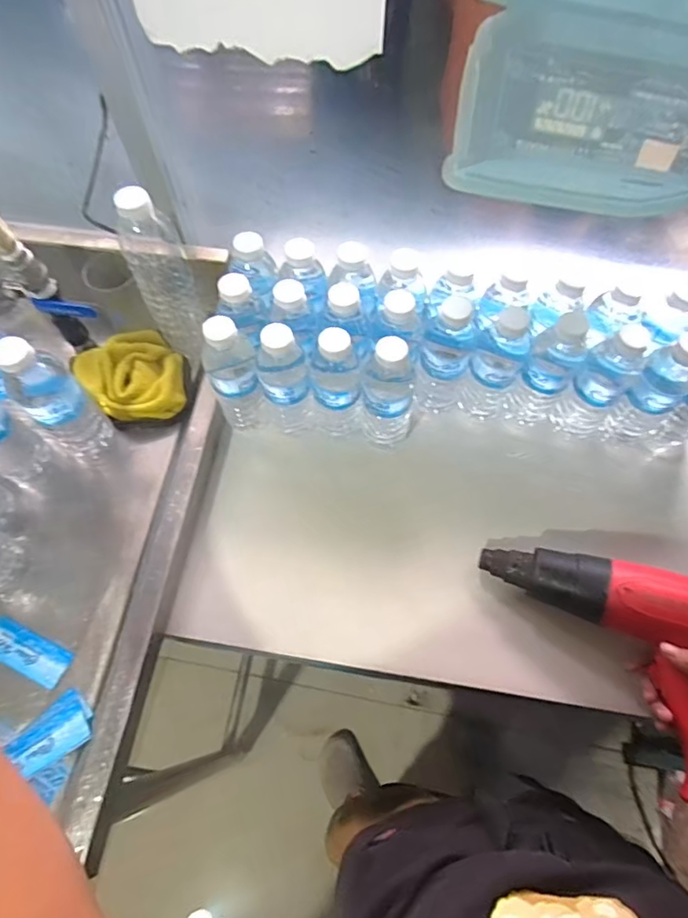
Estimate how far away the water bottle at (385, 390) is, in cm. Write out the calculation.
Edges: (388, 335), (388, 446)
Real size ≈ 12.3 cm
Size in the image = 446 - 335 = 111 px
Focal length ≈ 530 px
Distance = focal length · real size / size in the image = 530 · 12.3 / 111 = 58.7 cm
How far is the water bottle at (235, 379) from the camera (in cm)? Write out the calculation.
Edges: (222, 315), (241, 430)
Real size ≈ 13.2 cm
Size in the image = √((241 - 222)² + (430 - 315)²) = 117 px
Distance = focal length · real size / size in the image = 530 · 13.2 / 117 = 59.8 cm
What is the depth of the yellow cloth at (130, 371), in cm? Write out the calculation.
Edges: (72, 371), (189, 371)
Real size ≈ 14.0 cm
Size in the image = 189 - 72 = 117 px
Distance = focal length · real size / size in the image = 530 · 14.0 / 117 = 63.4 cm
